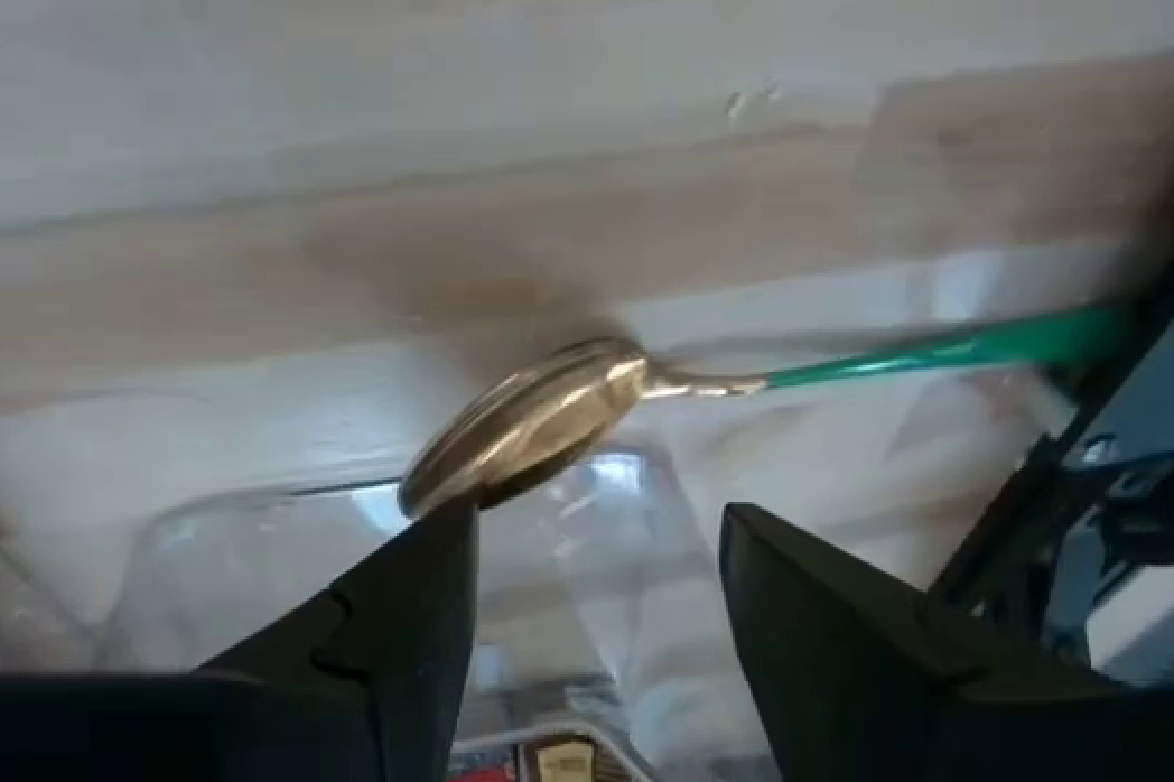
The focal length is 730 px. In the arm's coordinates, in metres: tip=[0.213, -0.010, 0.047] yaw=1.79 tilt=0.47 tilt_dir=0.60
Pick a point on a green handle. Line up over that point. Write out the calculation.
Green handle: pixel (962, 350)
Going straight down, the gripper lands at: (533, 287)
Offset right in the picture ≈ 0.118 m
Offset up in the picture ≈ -0.037 m
Picture right, in the arm's axes = (cos(yaw), sin(yaw)) = (cos(1.79), sin(1.79)) = (-0.217, 0.976)
Picture up, in the arm's axes = (-sin(yaw), cos(yaw)) = (-0.976, -0.217)
Move = offset right · picture right + offset up · picture up = 0.118 · (-0.217, 0.976) + (-0.037) · (-0.976, -0.217) = (0.011, 0.123) m
New position = tip + move = (0.213, -0.010) + (0.011, 0.123) = (0.224, 0.113) m
Length of the move = √(0.011² + 0.123²) = 0.123 m
Lined up already (within 0.02 m)? 0.123 ≥ 0.02, so no
